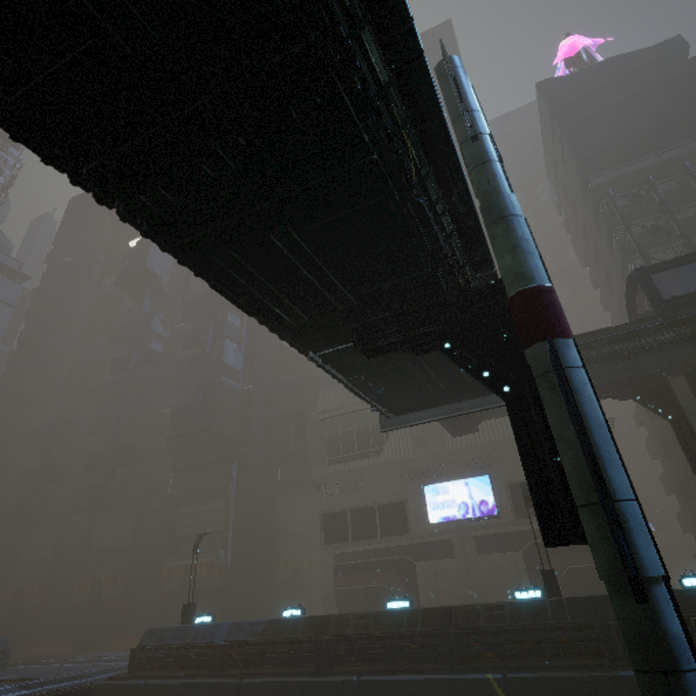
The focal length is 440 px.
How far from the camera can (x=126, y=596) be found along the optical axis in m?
44.7

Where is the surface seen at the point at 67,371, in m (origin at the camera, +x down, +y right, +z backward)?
(3.26, -41.90, -66.45)

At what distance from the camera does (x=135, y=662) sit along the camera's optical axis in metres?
25.1

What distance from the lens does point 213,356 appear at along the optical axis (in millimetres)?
48299

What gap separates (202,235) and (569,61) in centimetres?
5285

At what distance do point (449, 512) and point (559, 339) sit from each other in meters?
30.3

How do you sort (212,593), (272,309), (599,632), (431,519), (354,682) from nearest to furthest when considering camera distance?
(272,309)
(599,632)
(354,682)
(431,519)
(212,593)

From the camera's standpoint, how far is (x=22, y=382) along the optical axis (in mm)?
65482

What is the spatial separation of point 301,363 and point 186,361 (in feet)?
46.4

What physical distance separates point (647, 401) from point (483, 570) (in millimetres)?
17423

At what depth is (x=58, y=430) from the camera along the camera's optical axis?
55.2 m

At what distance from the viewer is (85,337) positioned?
219 feet

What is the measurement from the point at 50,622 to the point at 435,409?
53404 millimetres

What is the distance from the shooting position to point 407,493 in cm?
3679

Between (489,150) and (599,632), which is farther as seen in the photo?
(599,632)

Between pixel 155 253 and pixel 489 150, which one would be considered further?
pixel 155 253

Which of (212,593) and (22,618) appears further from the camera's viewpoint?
(22,618)

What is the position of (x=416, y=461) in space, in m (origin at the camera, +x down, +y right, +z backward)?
(9.54, 5.85, -38.27)

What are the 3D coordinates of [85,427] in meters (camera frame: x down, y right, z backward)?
(10.07, -33.89, -58.01)

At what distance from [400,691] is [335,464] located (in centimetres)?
2319

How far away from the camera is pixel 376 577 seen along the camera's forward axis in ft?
116

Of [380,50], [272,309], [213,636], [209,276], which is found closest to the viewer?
[380,50]

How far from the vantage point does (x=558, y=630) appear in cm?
1769
